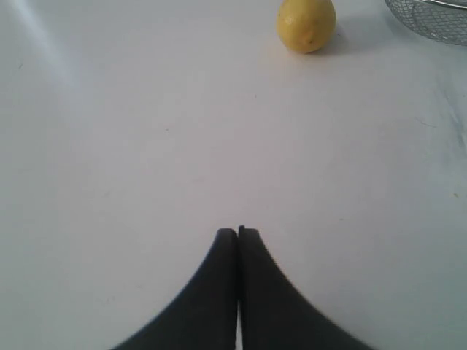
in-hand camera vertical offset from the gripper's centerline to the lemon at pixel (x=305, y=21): Up 7 cm.
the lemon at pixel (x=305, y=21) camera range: 32 cm.
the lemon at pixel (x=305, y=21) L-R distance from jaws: Right 6 cm.
